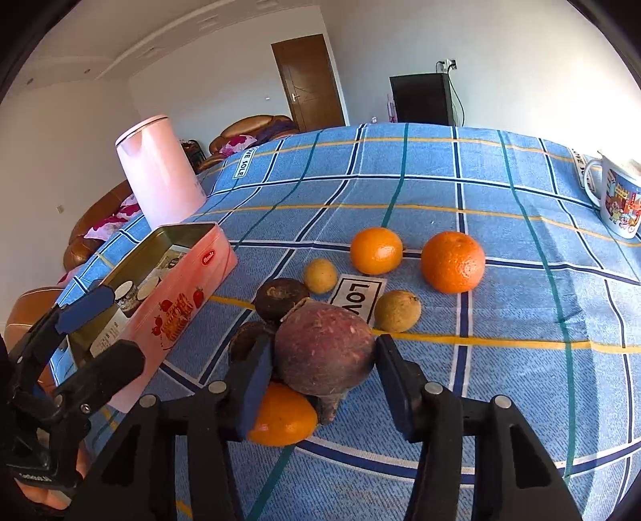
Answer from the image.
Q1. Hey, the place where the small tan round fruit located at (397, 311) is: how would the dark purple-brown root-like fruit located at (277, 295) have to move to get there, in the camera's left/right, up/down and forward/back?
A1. Right 0.073 metres, down 0.007 metres, back 0.027 metres.

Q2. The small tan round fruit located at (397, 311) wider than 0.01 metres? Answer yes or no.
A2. Yes.

